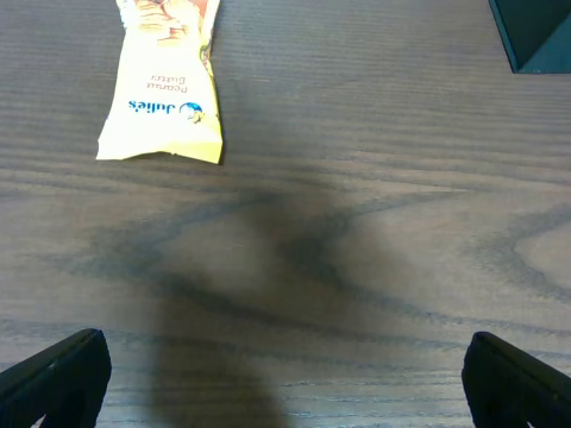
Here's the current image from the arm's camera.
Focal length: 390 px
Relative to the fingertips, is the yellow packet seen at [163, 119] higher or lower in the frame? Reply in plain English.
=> In the frame, the yellow packet seen at [163, 119] appears higher than the fingertips.
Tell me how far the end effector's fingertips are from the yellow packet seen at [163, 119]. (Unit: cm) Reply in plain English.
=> The yellow packet seen at [163, 119] sits 15.4 centimetres from the gripper's fingertips.
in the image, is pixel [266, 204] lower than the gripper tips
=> No.
